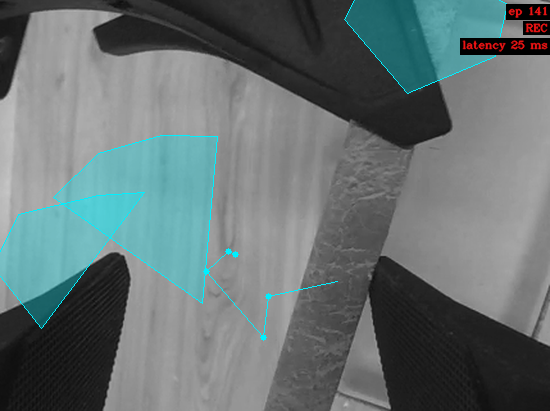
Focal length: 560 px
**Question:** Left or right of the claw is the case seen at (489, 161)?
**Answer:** Right

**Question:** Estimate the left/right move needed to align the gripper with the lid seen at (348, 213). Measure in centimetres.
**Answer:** Right: 2.6 centimetres

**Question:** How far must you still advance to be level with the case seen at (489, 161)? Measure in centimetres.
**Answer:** 6.5 centimetres

